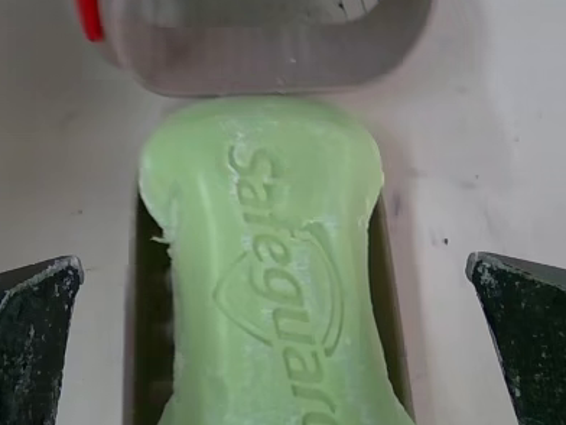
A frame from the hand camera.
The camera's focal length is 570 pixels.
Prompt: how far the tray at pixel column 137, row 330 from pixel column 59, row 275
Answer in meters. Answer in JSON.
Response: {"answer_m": 0.036}

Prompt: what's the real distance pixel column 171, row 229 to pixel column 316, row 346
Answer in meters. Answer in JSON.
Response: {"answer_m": 0.037}

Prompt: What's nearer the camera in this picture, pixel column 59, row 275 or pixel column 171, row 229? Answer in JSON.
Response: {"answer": "pixel column 59, row 275"}

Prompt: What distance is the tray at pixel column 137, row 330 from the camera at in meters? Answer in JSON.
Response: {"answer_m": 0.121}

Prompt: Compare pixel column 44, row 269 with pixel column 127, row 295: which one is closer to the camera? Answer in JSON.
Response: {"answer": "pixel column 44, row 269"}

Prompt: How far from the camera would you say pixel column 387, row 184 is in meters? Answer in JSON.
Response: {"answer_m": 0.148}

